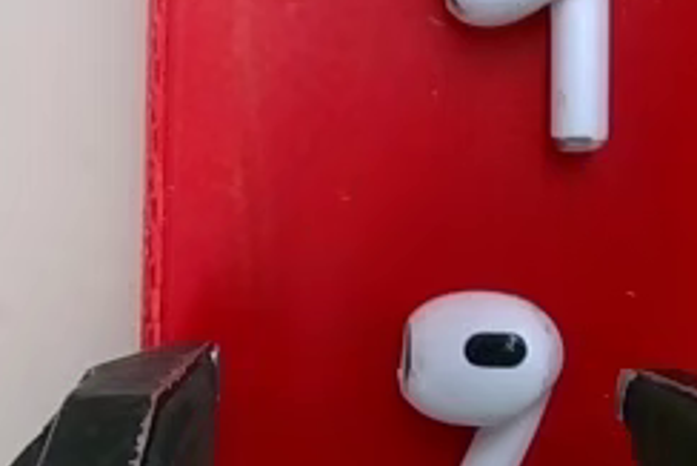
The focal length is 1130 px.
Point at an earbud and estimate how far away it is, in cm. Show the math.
Pixel: (472, 387)
Opposite edges: (401, 388), (533, 441)
Span in the image = √((533 - 401)² + (441 - 388)²) = 142 px
Real span ≈ 1.7 cm
Distance = focal length · real span / span in the image = 1130 · 1.7 / 142 = 13.5 cm
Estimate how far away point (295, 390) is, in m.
0.133
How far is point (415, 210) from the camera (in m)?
0.130
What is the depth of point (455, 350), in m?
0.123
